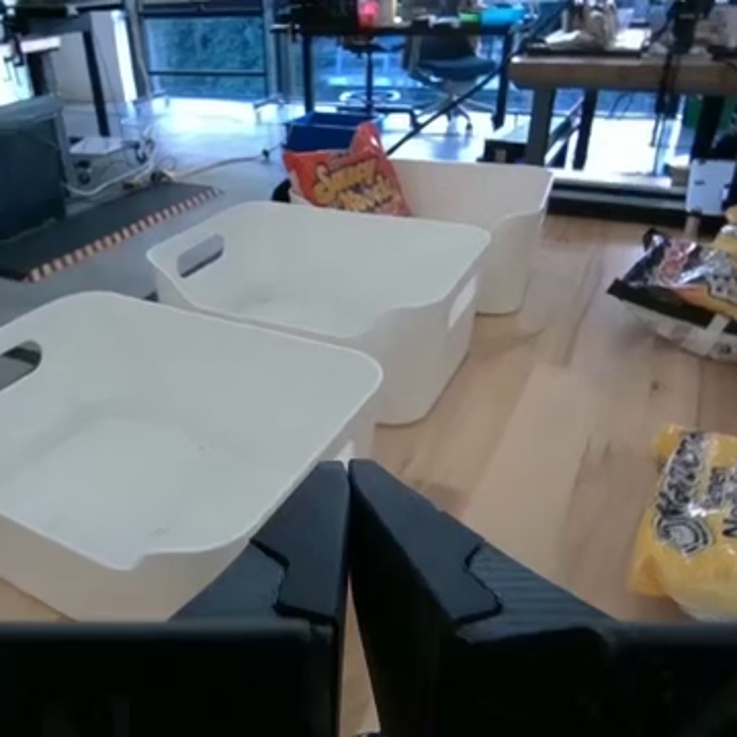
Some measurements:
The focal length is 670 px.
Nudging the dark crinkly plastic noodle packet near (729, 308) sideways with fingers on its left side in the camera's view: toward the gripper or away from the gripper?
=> away from the gripper
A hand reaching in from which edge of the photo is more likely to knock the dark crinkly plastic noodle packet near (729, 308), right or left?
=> right
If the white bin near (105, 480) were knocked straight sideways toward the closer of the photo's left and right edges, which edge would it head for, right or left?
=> left
